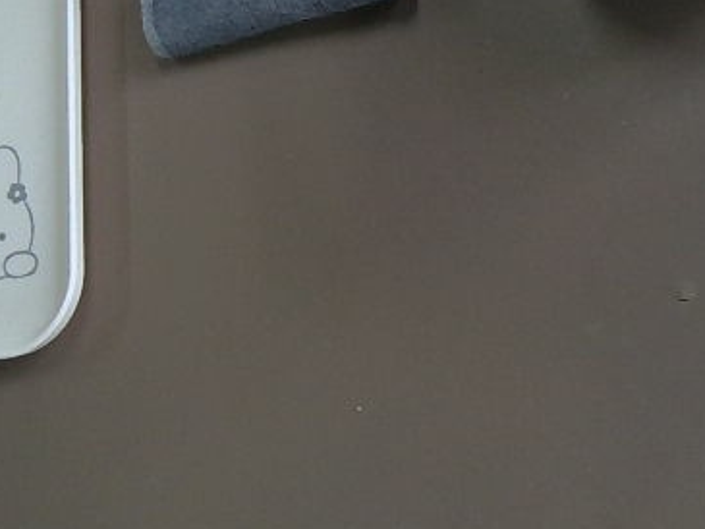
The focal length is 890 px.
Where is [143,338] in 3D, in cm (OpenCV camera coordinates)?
(-8.8, 3.1, 39.1)

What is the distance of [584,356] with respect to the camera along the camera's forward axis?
321mm

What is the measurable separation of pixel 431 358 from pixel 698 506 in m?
0.107

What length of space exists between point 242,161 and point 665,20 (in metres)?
0.181

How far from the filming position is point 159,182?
1.302 feet

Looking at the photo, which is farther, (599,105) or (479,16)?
(479,16)

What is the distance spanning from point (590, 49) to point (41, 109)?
252mm

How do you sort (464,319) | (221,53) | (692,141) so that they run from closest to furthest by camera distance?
(692,141) → (464,319) → (221,53)

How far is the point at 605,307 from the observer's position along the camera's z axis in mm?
320

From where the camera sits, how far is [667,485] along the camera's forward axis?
1.007 feet

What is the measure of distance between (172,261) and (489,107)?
150mm

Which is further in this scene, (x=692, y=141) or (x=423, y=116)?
(x=423, y=116)

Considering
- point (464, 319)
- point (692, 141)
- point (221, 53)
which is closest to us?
point (692, 141)

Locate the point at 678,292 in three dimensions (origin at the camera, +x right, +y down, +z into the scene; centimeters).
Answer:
(11.6, 1.0, 31.1)

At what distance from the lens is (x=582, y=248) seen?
32.5cm

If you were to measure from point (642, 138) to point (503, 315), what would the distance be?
0.084m

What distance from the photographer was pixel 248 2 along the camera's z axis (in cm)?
37.3

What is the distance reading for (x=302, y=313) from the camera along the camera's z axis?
36.5 centimetres

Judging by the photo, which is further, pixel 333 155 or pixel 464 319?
pixel 333 155

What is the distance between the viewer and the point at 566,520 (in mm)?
318

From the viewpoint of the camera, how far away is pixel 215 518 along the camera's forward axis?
0.370 metres

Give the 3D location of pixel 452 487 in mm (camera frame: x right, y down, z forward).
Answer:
(37, 82, 335)

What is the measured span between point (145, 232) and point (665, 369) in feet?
0.732
